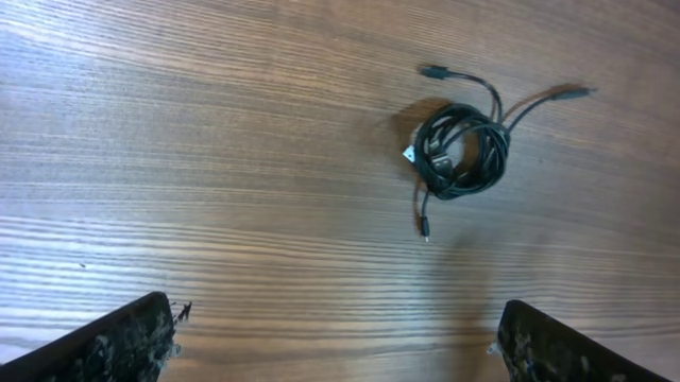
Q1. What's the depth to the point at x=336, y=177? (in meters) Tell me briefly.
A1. The distance between the lens and the point at x=336, y=177 is 0.311 m.

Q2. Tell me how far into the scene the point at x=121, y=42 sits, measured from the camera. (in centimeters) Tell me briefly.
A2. Along the camera's viewing axis, the point at x=121, y=42 is 23.7 cm out.

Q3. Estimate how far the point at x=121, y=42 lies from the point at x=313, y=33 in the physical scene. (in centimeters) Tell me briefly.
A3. Going straight from the point at x=313, y=33 to the point at x=121, y=42 covers 13.6 cm.

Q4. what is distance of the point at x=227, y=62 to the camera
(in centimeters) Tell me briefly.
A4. The point at x=227, y=62 lies at roughly 25.8 cm from the camera.

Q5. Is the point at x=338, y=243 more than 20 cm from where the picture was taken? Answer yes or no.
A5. Yes

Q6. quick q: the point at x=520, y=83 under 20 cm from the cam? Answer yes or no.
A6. No

